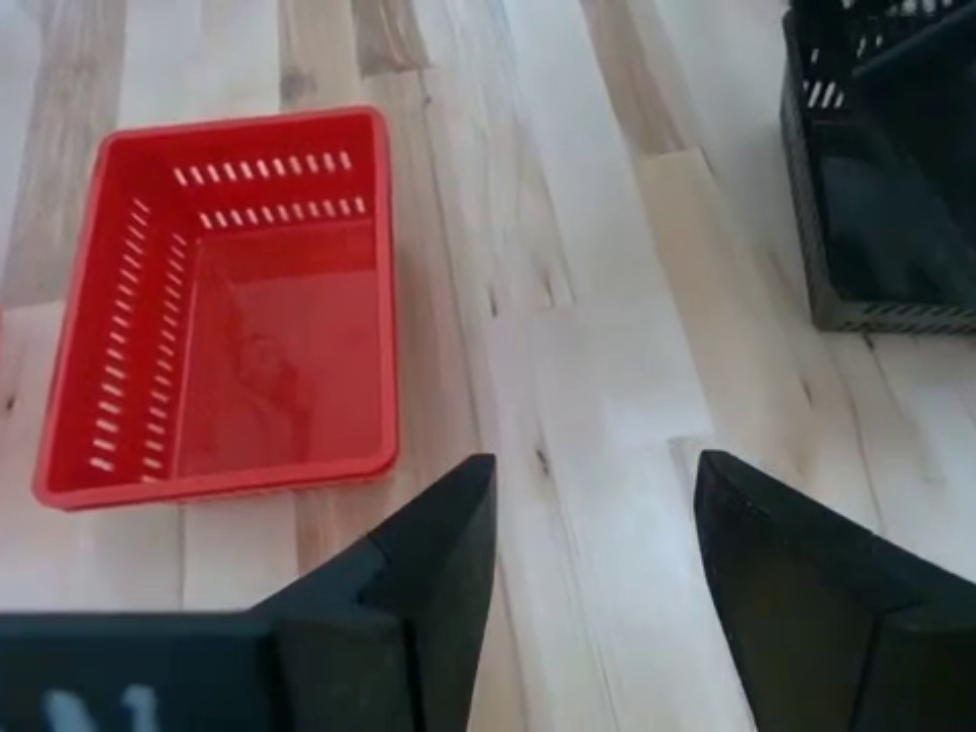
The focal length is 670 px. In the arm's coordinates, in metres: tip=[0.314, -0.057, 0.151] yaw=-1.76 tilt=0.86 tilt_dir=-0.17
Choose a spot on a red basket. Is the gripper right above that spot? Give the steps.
Red basket: at (226, 377)
Spot straight below the gripper: (565, 623)
Gap right in the image ~ -0.144 m
Gap up in the image ~ 0.097 m
Image right, in the arm's axes = (cos(yaw), sin(yaw)) = (cos(-1.76), sin(-1.76)) = (-0.188, -0.982)
Image up, in the arm's axes = (-sin(yaw), cos(yaw)) = (0.982, -0.188)
Move = gap right * image right + gap up * image up = -0.144 * (-0.188, -0.982) + 0.097 * (0.982, -0.188) = (0.122, 0.123) m
New position = tip + move = (0.314, -0.057) + (0.122, 0.123) = (0.436, 0.066) m
Length of the move = sqrt(0.122**2 + 0.123**2) = 0.173 m
Lined up (within 0.02 m)? 0.173 >= 0.02, so no
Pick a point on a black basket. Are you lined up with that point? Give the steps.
Black basket: at (814, 104)
Spot straight below the gripper: (565, 623)
Gap right in the image ~ 0.119 m
Gap up in the image ~ 0.221 m
Image right, in the arm's axes = (cos(yaw), sin(yaw)) = (cos(-1.76), sin(-1.76)) = (-0.188, -0.982)
Image up, in the arm's axes = (-sin(yaw), cos(yaw)) = (0.982, -0.188)
Move = gap right * image right + gap up * image up = 0.119 * (-0.188, -0.982) + 0.221 * (0.982, -0.188) = (0.195, -0.158) m
New position = tip + move = (0.314, -0.057) + (0.195, -0.158) = (0.509, -0.215) m
Length of the move = sqrt(0.195**2 + (-0.158)**2) = 0.251 m
Lined up (within 0.02 m)? 0.251 >= 0.02, so no
